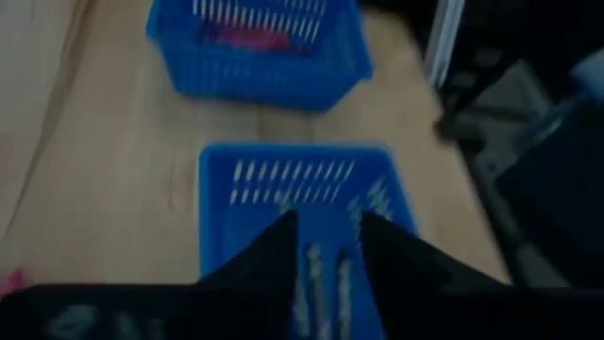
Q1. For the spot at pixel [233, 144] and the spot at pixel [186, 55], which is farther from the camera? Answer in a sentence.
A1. That's the spot at pixel [186, 55].

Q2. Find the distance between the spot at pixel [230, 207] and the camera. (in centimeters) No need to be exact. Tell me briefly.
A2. Approximately 20 cm.

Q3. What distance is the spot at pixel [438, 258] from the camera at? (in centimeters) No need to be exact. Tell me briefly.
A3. Maybe 7 cm.

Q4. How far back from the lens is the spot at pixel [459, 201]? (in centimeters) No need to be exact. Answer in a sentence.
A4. It's roughly 27 cm from the lens.

